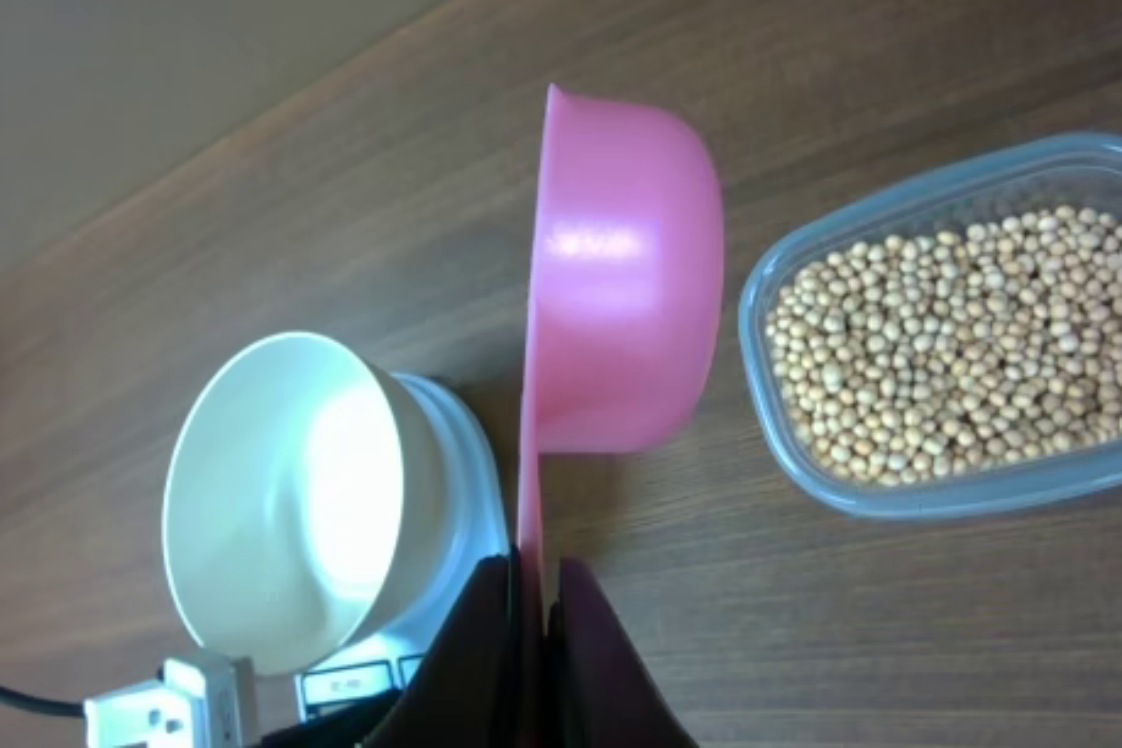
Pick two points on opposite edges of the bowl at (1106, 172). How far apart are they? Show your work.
True size ≈ 12.1 cm
Opposite edges: (959, 165), (1054, 499)
Apparent size = sqrt((1054 - 959)^2 + (499 - 165)^2) = 347 px
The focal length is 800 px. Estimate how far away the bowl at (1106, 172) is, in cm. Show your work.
Distance from the camera = focal length * true size / apparent size = 800 * 12.1 / 347 = 27.9 cm
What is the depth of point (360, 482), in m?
0.450
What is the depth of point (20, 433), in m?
0.714
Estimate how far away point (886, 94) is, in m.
0.386
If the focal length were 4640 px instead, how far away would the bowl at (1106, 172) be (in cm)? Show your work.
Distance from the camera = focal length * true size / apparent size = 4640 * 12.1 / 347 = 161.8 cm
